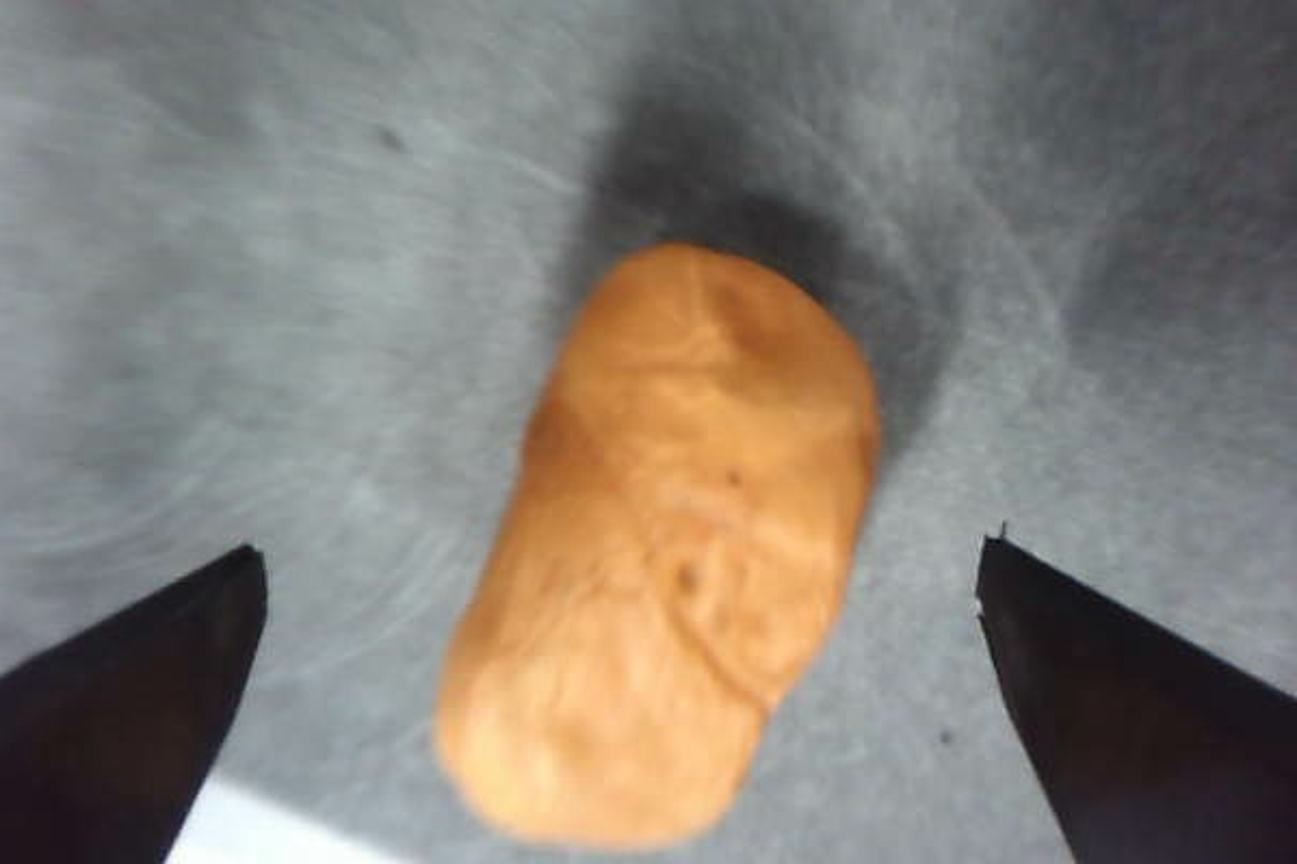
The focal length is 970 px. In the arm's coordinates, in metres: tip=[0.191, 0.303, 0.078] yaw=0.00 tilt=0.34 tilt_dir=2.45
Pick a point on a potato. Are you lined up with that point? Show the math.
Potato: at (659, 594)
Where the gripper would land: (640, 559)
Offset right in the picture ≈ 0.002 m
Offset up in the picture ≈ -0.005 m
Picture right, in the arm's axes = (cos(yaw), sin(yaw)) = (cos(0.00), sin(0.00)) = (1.000, 0.000)
Picture up, in the arm's axes = (-sin(yaw), cos(yaw)) = (0.000, 1.000)
Move = offset right × picture right + offset up × picture up = 0.002 × (1.000, 0.000) + (-0.005) × (0.000, 1.000) = (0.002, -0.005) m
New position = tip + move = (0.191, 0.303) + (0.002, -0.005) = (0.193, 0.298) m
Length of the move = √(0.002² + (-0.005)²) = 0.005 m
Lined up (within 0.02 m)? 0.005 < 0.02, so yes
